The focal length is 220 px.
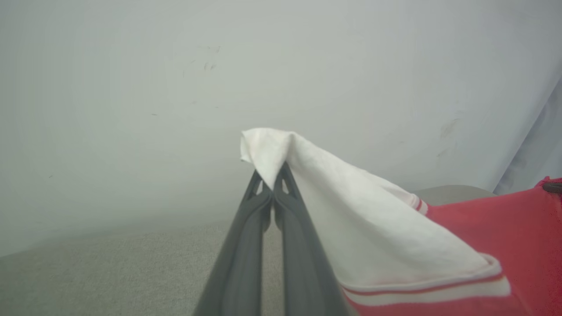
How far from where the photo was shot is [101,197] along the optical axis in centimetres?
45.3

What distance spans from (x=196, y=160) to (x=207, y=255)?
21.2cm

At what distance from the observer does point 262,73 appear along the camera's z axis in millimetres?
428

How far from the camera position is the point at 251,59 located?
1.356 feet

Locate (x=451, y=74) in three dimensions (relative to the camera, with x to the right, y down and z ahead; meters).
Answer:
(0.440, -0.189, 0.539)

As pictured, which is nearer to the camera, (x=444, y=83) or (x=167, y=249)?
(x=167, y=249)

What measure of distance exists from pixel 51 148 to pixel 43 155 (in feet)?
0.079

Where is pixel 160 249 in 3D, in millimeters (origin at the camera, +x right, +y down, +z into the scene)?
(-187, 159, 331)

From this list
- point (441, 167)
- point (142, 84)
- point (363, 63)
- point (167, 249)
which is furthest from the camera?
point (441, 167)

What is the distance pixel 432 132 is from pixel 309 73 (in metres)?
0.416

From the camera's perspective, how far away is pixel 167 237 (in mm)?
357

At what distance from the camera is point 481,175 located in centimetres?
74.2

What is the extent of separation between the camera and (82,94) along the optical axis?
14.51 inches

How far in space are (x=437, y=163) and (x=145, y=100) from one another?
2.620 feet

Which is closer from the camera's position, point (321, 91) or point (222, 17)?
point (222, 17)

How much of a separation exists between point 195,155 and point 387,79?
469mm

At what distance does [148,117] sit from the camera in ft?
1.350

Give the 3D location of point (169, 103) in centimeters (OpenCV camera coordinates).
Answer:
(-21.1, -8.7, 41.0)

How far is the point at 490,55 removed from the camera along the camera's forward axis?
54.4 cm

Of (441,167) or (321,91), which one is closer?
(321,91)

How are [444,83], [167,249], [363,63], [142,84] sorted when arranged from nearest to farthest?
[167,249] < [142,84] < [363,63] < [444,83]

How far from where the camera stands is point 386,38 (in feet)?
1.513

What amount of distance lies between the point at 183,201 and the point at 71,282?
0.247 metres
